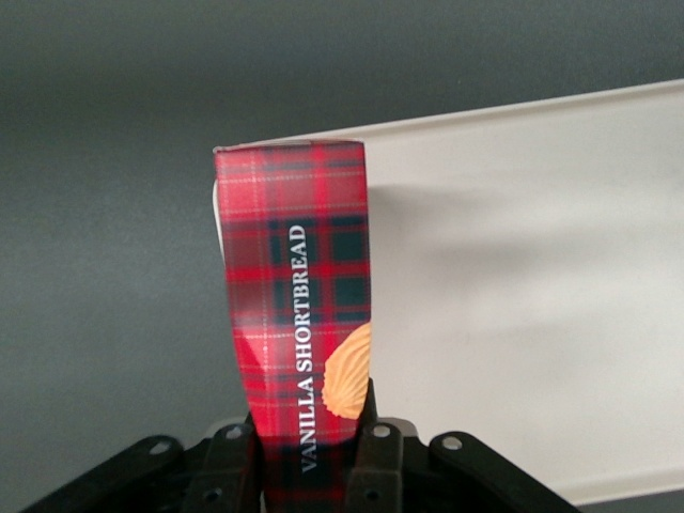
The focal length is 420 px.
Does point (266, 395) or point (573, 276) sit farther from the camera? point (573, 276)
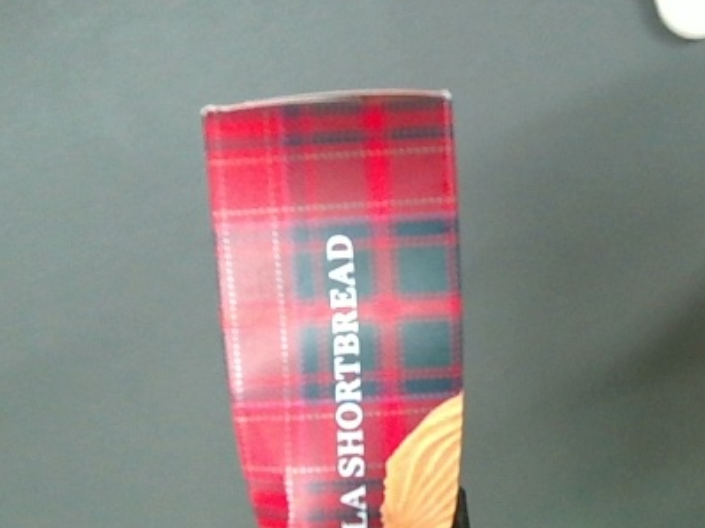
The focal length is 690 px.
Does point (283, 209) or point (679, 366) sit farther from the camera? point (679, 366)
